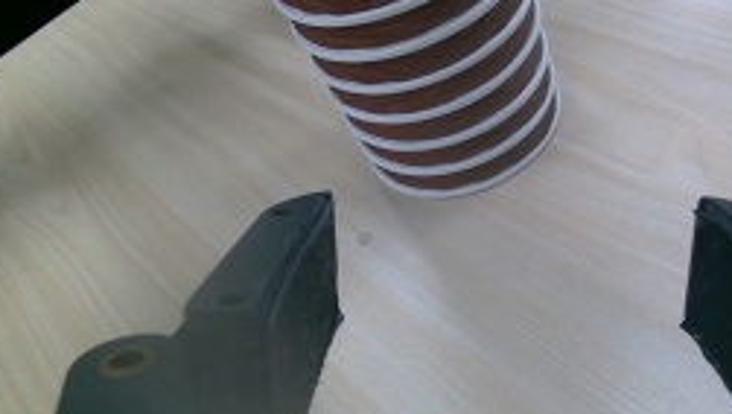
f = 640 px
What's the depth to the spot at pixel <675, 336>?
approximately 7 inches
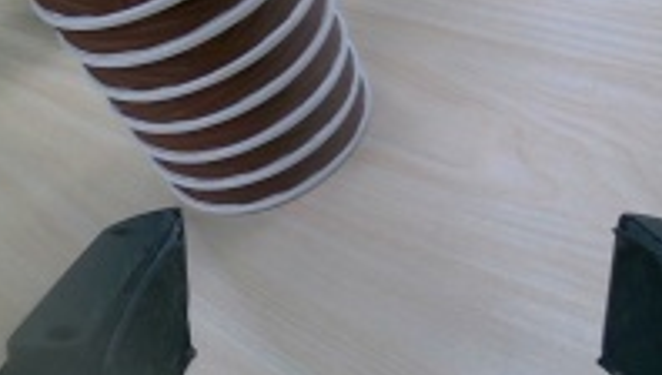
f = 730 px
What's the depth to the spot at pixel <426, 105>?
approximately 11 inches
